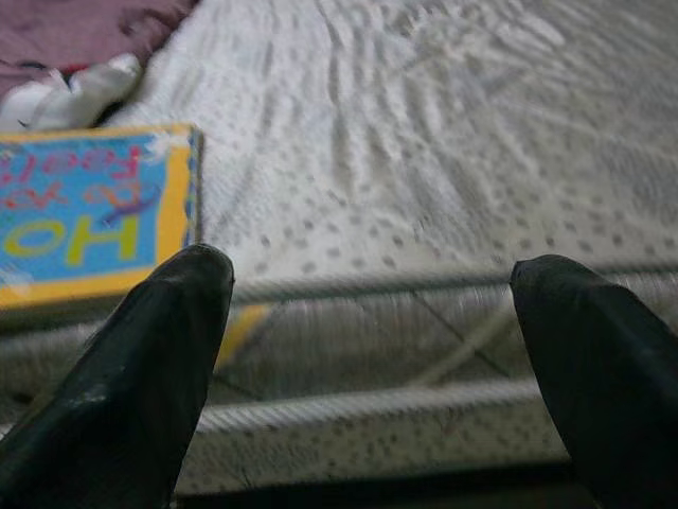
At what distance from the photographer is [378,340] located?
0.238 meters

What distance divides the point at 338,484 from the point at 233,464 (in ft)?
0.317

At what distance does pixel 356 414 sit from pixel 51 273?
0.609ft

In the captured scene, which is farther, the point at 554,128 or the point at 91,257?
the point at 554,128

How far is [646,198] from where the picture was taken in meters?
0.293

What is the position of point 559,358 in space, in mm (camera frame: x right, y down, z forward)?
(42, 21, 82)

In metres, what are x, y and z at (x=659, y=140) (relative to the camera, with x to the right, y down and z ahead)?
(0.258, -0.088, 0.346)

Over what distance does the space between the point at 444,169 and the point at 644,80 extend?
0.276m

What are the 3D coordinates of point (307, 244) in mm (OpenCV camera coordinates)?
(-19, -4, 263)

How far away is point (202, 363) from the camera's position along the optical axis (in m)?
0.082

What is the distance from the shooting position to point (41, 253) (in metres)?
0.240

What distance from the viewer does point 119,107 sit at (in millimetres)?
394

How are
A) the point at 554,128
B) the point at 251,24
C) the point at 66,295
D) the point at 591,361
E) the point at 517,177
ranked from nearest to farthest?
the point at 591,361
the point at 66,295
the point at 517,177
the point at 554,128
the point at 251,24

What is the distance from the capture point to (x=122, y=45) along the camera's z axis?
43.3 centimetres

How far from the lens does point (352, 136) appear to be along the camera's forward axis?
35.6cm

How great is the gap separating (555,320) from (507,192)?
236 mm

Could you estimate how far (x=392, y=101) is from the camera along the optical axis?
0.400m

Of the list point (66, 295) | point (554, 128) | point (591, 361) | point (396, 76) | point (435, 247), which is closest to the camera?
point (591, 361)

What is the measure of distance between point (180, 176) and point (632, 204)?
1.015 feet

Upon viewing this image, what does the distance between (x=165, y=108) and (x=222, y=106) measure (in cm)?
5.2

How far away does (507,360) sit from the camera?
0.245 meters

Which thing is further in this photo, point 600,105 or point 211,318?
point 600,105

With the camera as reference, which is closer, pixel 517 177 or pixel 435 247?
pixel 435 247
